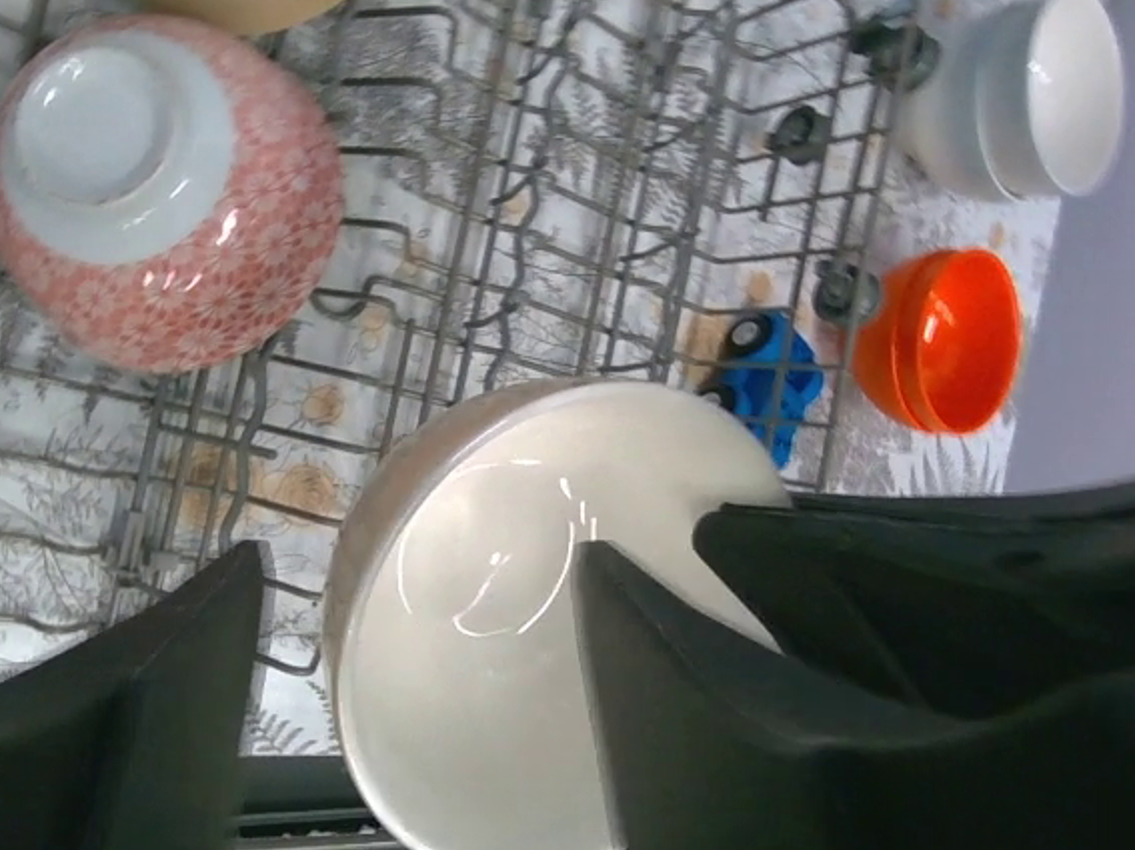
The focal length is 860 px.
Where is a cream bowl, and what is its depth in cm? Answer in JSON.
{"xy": [557, 465], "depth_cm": 22.9}
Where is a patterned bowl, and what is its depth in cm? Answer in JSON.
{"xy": [163, 161], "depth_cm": 23.2}
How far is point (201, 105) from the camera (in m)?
0.240
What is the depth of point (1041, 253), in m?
0.682
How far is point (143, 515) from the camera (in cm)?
33.2
